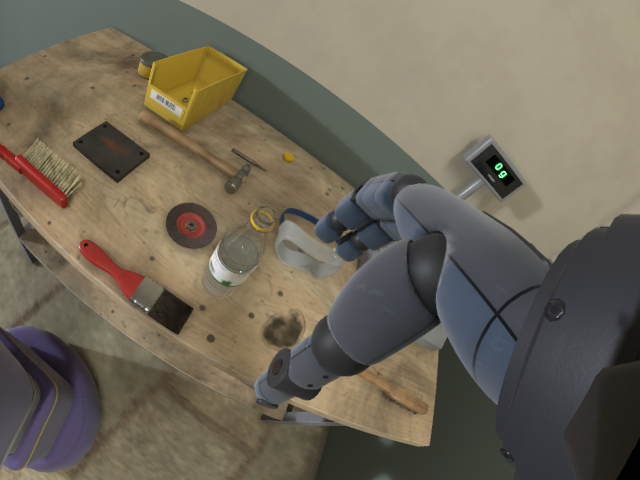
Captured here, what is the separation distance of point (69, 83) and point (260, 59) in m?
0.536

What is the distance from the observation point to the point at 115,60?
1.906 feet

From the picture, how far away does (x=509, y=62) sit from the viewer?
502 mm

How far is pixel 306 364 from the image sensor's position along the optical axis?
92 mm

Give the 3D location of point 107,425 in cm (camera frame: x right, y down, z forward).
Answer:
(-86.2, 75.3, 76.2)

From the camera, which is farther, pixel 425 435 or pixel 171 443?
pixel 171 443

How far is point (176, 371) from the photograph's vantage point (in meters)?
1.071

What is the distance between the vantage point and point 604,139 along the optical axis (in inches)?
19.76

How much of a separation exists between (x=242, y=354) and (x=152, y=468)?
0.991 meters

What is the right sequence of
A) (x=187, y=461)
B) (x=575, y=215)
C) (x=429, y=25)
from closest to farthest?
(x=429, y=25) → (x=575, y=215) → (x=187, y=461)

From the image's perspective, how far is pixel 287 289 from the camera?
55.6 cm

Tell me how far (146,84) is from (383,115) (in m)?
0.664

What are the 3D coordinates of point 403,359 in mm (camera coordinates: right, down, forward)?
(201, 288, 631)

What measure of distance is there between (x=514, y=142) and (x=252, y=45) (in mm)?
772

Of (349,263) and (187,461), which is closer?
(349,263)

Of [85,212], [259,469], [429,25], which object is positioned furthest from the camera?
[259,469]

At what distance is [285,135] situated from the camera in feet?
2.720

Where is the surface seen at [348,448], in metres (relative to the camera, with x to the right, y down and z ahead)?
(0.134, 0.981, 1.098)

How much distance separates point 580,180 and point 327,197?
80.5 cm

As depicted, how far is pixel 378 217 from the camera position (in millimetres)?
143

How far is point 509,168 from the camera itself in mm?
617

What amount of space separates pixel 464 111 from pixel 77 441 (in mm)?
1583
